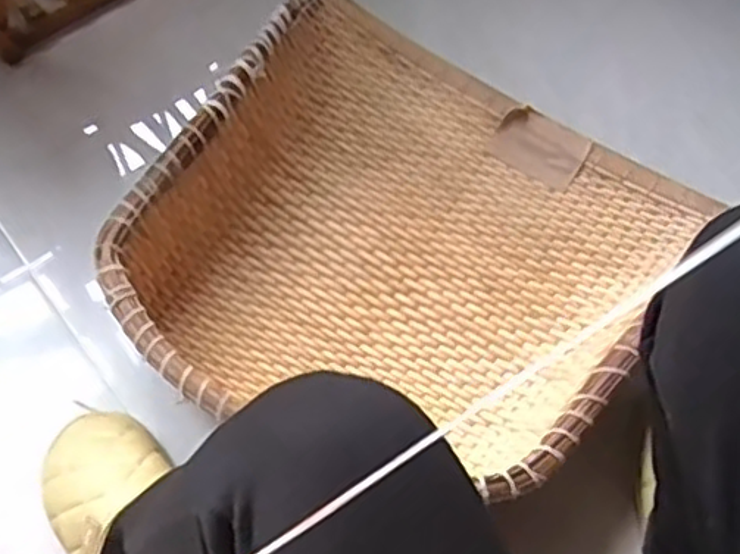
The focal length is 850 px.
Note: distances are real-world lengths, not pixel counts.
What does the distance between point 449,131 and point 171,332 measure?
40.2 centimetres

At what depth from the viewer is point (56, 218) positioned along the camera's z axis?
113.2 cm

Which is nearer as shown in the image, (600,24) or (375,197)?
(375,197)

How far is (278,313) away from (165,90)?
1.383 feet

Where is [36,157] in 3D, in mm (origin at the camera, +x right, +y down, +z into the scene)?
(-423, -149, 1116)

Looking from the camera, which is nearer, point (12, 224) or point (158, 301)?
point (158, 301)

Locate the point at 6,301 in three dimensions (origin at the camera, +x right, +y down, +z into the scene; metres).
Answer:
(-0.388, 0.029, 0.931)

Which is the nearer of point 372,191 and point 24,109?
point 372,191

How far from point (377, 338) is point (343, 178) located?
212 mm

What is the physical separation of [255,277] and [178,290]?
0.08 m

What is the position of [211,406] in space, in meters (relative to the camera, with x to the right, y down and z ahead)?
(-0.136, 0.113, 0.732)

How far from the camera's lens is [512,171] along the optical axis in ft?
3.26

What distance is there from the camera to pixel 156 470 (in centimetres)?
74.8

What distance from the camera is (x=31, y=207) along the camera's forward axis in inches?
43.81

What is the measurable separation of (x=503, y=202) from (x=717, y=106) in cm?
38.4

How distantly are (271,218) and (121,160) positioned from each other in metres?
0.32

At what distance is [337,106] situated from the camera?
1028 millimetres

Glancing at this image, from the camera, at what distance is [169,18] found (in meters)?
1.14

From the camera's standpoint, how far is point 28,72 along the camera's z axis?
1099 millimetres

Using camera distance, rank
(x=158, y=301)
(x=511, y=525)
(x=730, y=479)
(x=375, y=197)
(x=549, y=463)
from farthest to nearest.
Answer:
(x=375, y=197)
(x=158, y=301)
(x=511, y=525)
(x=549, y=463)
(x=730, y=479)

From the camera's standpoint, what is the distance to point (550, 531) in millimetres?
778

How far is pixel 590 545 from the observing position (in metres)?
0.79

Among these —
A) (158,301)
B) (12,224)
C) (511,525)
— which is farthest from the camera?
(12,224)
